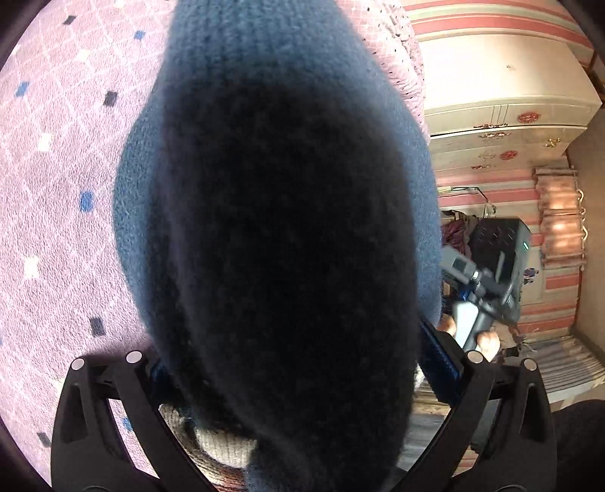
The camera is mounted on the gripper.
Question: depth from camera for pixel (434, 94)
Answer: about 3.4 ft

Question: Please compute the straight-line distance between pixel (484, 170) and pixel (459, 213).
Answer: about 2.3 ft

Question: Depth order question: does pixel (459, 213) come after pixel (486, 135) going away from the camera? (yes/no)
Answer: yes

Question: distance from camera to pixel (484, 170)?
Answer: about 6.4 ft

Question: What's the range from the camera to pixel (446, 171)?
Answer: about 6.8 ft

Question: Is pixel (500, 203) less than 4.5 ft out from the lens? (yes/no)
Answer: no

